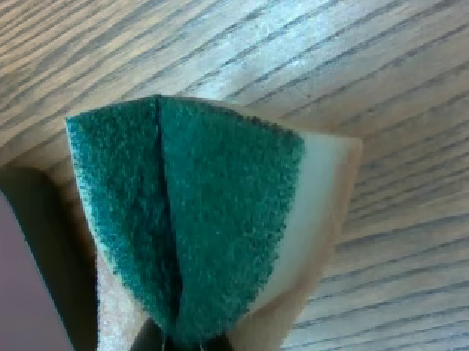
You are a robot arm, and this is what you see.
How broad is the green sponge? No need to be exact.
4 centimetres.
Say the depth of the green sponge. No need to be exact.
9 centimetres.
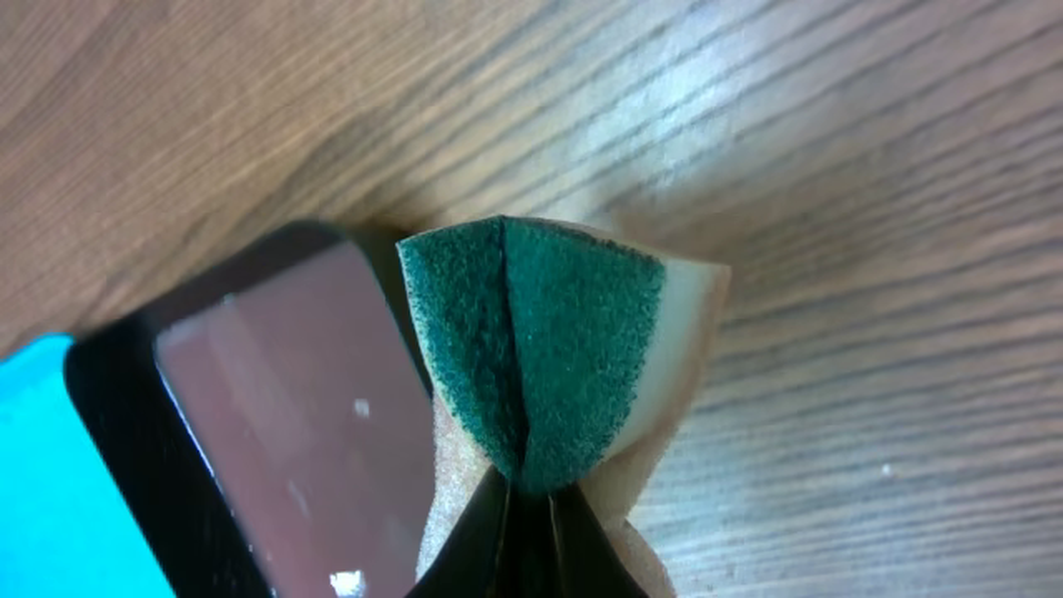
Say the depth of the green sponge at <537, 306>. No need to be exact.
9 centimetres.
